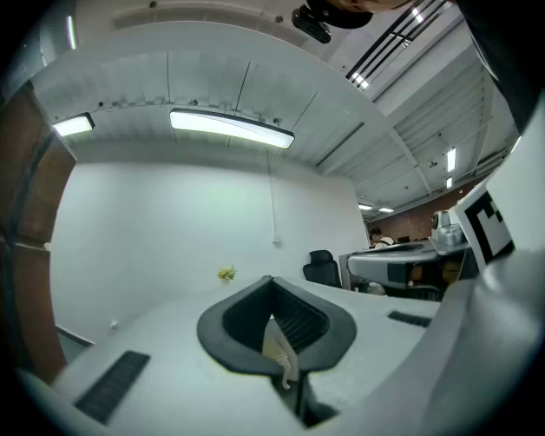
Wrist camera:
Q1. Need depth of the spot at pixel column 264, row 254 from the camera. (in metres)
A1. 1.39

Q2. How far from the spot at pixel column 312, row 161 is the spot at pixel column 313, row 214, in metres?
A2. 0.97

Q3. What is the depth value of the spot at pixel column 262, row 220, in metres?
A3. 1.53

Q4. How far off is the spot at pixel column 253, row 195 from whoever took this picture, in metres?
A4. 1.60

